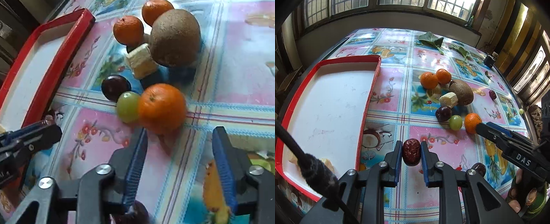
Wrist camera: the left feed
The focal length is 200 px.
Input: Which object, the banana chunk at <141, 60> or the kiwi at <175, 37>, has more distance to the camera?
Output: the banana chunk
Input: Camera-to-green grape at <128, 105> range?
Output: 6.5 inches
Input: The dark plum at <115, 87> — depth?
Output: 7.2 inches
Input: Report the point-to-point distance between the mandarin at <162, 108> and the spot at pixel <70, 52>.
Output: 8.0 inches
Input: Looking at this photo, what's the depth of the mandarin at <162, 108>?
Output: 5.2 inches
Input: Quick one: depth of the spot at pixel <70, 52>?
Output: 10.9 inches
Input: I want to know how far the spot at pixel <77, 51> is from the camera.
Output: 11.6 inches
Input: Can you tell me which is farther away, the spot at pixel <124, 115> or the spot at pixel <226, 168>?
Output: the spot at pixel <124, 115>
